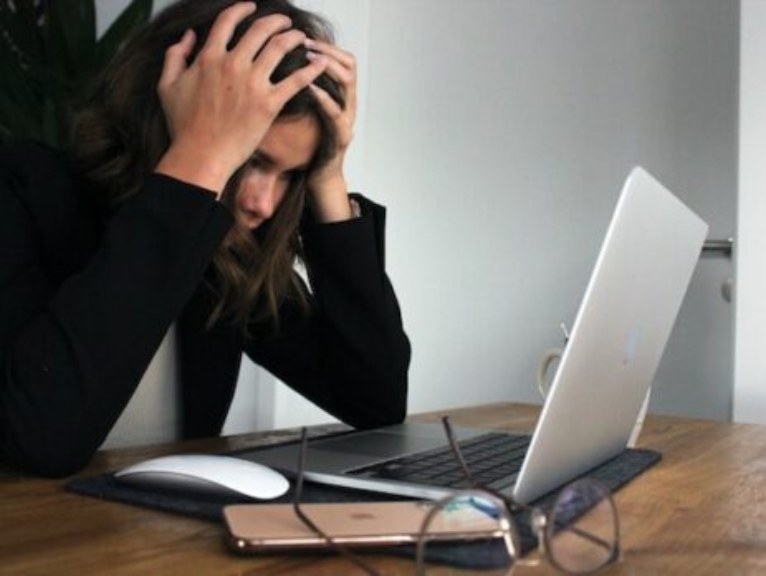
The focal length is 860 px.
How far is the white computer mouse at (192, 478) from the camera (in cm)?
64.5
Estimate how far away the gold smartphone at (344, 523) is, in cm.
51.4
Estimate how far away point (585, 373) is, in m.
0.696
